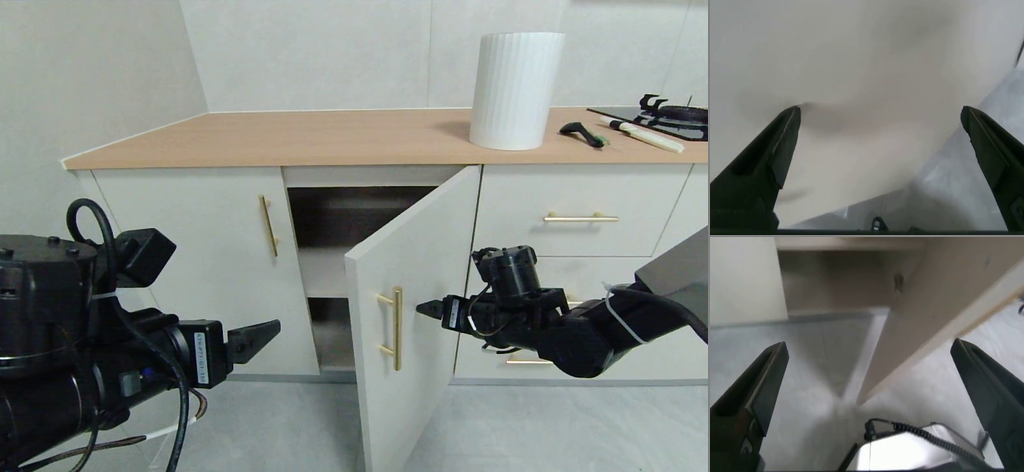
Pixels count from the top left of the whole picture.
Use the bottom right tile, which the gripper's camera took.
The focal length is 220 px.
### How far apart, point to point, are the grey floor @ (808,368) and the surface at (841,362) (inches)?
5.2

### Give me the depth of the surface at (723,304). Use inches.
23.2

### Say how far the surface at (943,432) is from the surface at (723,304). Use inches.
27.5

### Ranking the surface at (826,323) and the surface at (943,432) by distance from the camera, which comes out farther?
surface at (826,323)

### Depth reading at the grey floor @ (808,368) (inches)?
32.1

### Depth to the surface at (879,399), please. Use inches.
32.8

